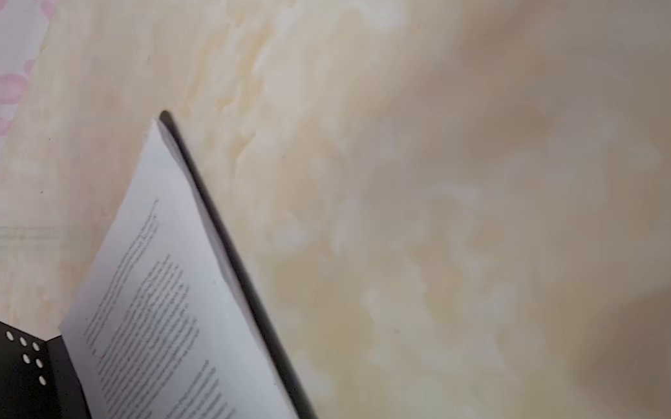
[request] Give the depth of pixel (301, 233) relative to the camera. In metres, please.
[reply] 0.184 metres.
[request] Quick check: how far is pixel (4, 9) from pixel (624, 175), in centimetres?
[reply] 56.0 centimetres.
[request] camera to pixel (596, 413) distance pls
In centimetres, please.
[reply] 11.2 centimetres.
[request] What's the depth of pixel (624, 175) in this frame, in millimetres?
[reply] 112 millimetres.
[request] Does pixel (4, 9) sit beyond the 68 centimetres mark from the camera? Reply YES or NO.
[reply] NO.
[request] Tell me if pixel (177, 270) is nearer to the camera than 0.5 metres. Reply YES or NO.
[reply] YES.
